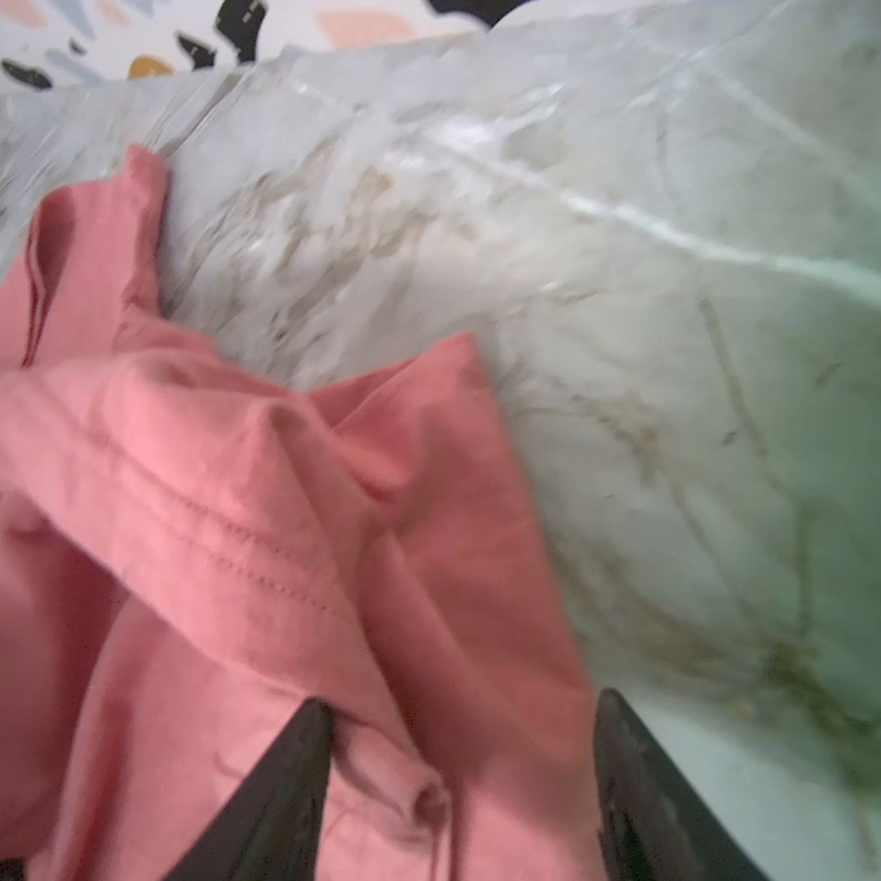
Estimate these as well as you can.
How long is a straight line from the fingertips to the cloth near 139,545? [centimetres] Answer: The cloth near 139,545 is 7.6 cm away.
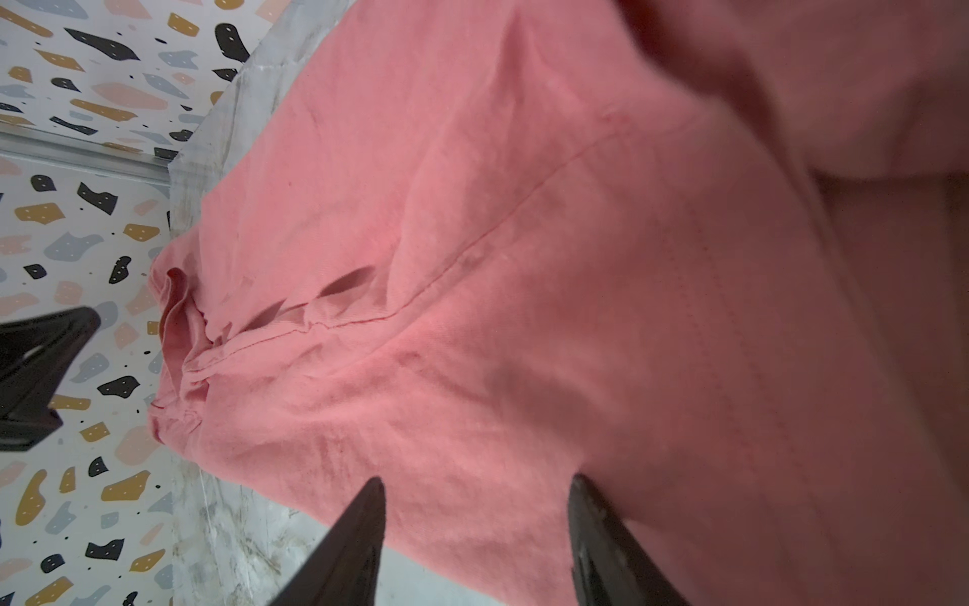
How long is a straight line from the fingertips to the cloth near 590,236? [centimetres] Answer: The cloth near 590,236 is 7.3 cm away.
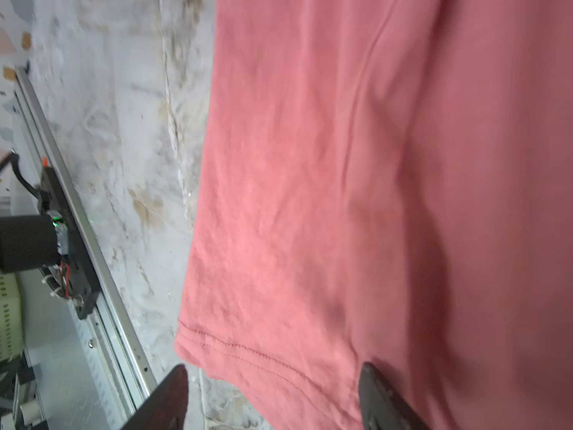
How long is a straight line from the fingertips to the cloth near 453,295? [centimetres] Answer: The cloth near 453,295 is 6.9 cm away.
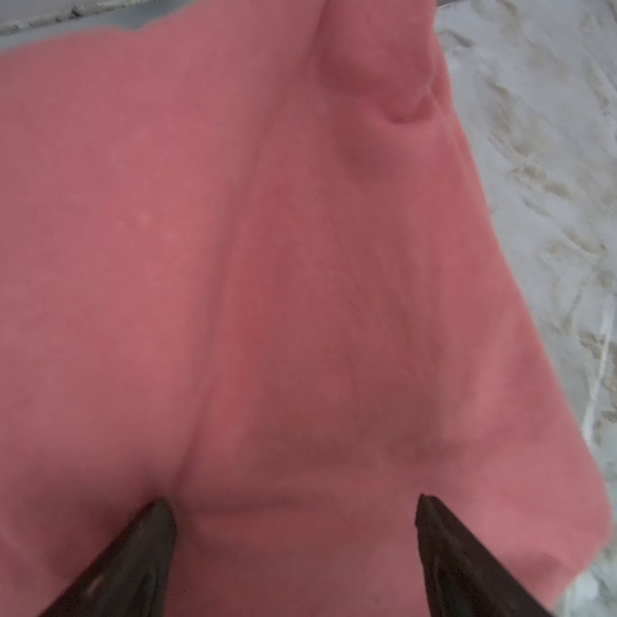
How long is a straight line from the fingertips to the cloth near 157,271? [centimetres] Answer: The cloth near 157,271 is 7.3 cm away.
